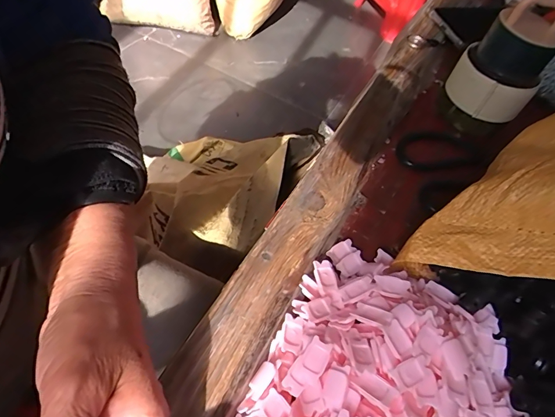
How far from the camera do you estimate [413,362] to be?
0.220m

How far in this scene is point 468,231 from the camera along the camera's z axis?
26.7 centimetres

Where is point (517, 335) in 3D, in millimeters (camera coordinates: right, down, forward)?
(156, 83, 252)

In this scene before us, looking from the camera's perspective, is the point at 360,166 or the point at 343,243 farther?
the point at 360,166

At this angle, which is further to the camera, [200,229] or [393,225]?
[200,229]

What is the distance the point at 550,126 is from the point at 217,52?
1.570 m

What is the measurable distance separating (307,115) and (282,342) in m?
1.236

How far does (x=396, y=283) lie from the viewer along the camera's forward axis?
26.3 cm

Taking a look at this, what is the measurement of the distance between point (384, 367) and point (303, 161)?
0.427m

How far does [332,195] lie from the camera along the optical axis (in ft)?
1.021

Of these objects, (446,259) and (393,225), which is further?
(393,225)

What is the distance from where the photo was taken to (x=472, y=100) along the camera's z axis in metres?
0.375

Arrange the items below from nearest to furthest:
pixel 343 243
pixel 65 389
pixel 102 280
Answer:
pixel 65 389
pixel 102 280
pixel 343 243

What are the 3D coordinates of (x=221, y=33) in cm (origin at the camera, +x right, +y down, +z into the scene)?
(-24.5, -76.2, 170.8)

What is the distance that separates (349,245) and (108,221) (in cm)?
17.0

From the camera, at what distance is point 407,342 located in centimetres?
22.7

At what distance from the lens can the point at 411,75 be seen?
435mm

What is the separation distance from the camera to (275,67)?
5.164ft

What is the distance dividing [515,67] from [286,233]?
0.264m

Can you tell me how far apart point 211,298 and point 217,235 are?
0.342 ft

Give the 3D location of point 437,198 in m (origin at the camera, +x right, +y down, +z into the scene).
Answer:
(0.141, -0.009, 0.340)

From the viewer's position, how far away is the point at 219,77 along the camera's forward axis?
58.89 inches

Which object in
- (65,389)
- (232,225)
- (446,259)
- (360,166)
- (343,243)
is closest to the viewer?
(65,389)
